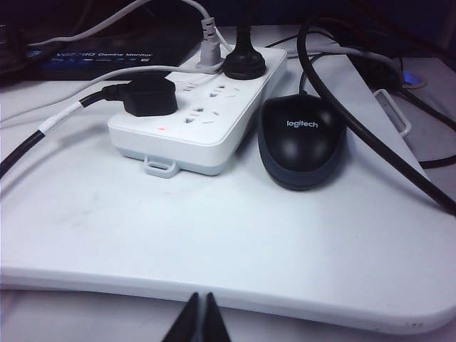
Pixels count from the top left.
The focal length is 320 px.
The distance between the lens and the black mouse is 199mm.
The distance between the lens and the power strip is 231mm.
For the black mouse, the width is 55mm.
